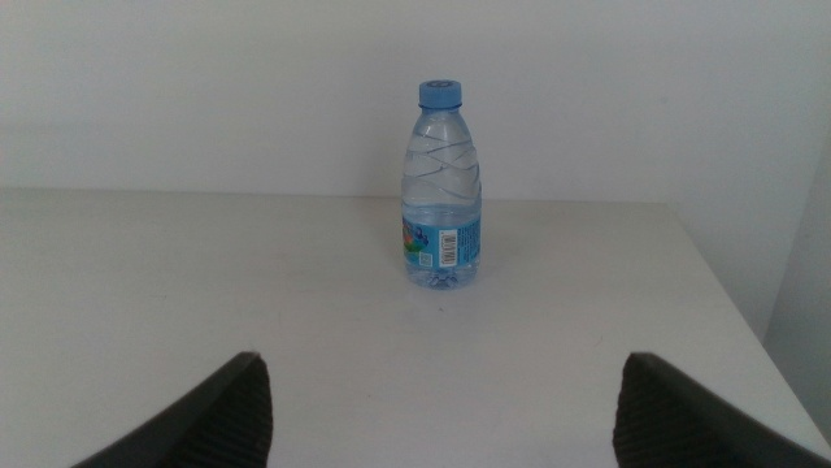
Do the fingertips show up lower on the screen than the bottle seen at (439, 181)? Yes.
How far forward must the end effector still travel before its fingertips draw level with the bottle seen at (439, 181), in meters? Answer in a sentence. Depth-wise, along the approach, the bottle seen at (439, 181) lies in front of the fingers by 0.338 meters.
